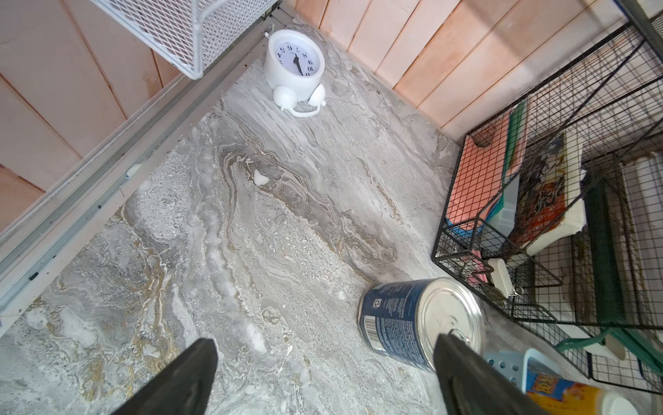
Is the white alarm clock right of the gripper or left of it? Left, that's it.
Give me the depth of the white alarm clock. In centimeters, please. 35.0 cm.
